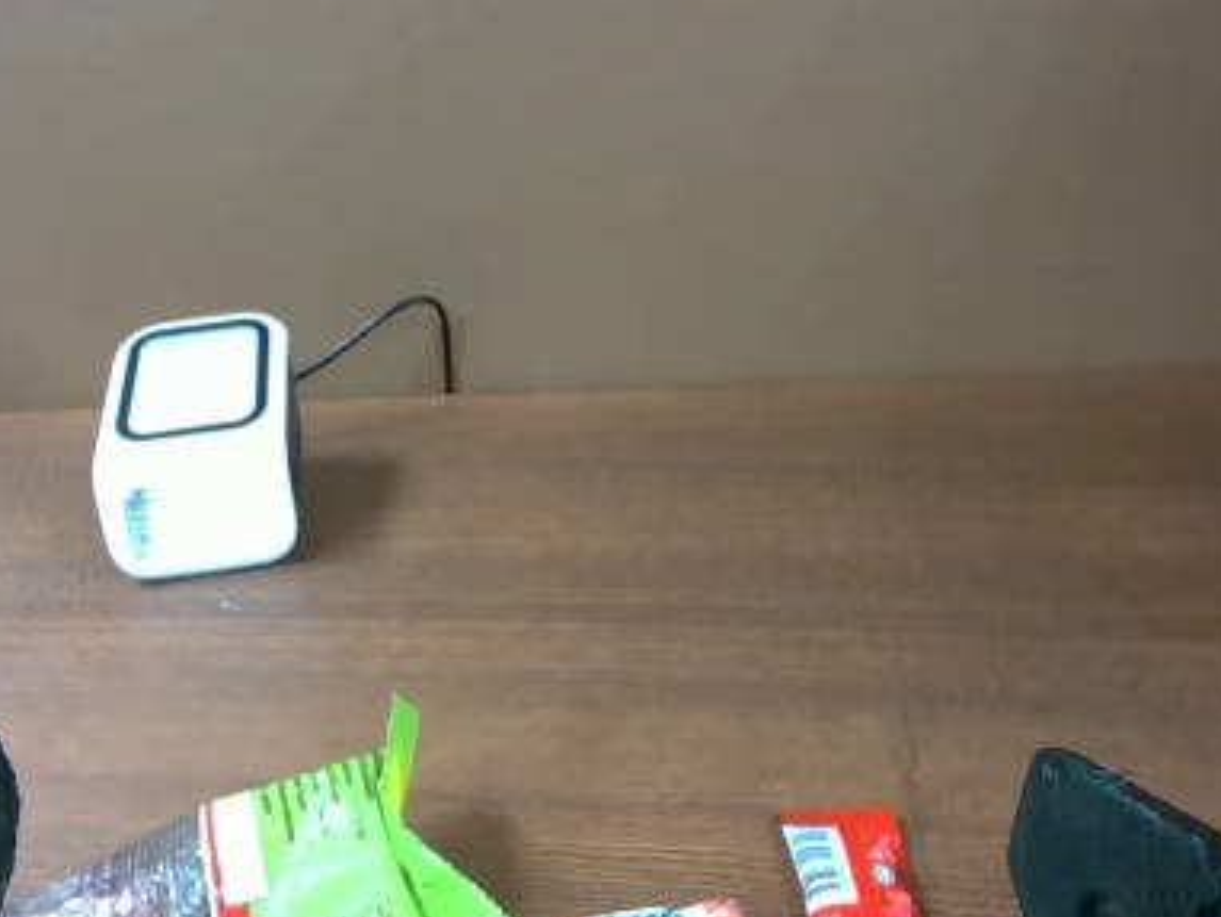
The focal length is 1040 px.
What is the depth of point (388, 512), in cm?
52.2
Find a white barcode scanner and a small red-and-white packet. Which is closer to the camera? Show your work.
White barcode scanner: at (193, 464), depth ≈ 47.0 cm
Small red-and-white packet: at (848, 851), depth ≈ 30.2 cm
Depths: 30.2 < 47.0
Closer: small red-and-white packet
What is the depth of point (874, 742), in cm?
35.0
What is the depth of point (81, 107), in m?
0.60
